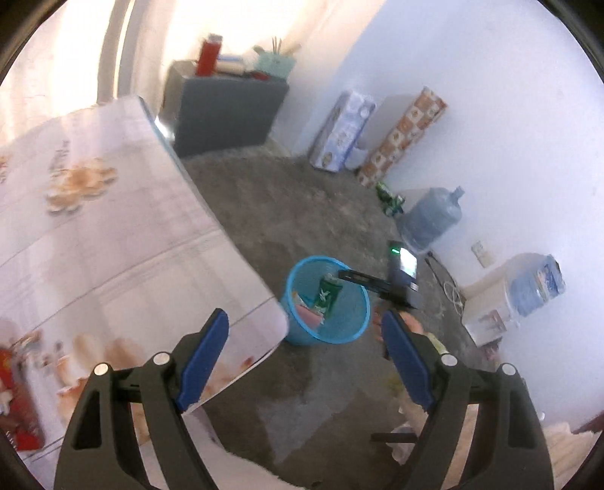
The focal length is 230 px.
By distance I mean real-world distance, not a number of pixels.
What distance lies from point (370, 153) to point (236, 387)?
148.9cm

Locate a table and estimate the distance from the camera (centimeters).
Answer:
[113, 233], 18.9 centimeters

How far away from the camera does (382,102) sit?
1.23 metres

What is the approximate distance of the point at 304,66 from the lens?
3.072ft

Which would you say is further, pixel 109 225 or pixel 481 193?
pixel 481 193

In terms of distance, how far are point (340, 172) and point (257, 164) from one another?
56.1cm

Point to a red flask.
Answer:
(208, 56)

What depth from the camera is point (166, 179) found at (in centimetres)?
25.4

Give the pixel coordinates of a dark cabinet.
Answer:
[222, 113]

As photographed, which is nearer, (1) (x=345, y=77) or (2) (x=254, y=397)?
(2) (x=254, y=397)

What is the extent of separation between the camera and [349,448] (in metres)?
0.54

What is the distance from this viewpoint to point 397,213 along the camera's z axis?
1.39 m

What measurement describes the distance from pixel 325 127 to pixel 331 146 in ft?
0.38

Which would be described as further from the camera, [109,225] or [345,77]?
[345,77]

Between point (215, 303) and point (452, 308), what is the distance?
1.43 m

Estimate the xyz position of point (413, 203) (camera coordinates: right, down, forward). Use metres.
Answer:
(0.731, -0.331, 1.376)

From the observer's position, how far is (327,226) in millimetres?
1054

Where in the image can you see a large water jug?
(430, 222)

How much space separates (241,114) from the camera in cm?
91.4

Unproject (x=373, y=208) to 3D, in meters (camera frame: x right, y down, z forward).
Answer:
(0.427, -0.273, 1.328)

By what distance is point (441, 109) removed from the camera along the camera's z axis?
92.3 cm
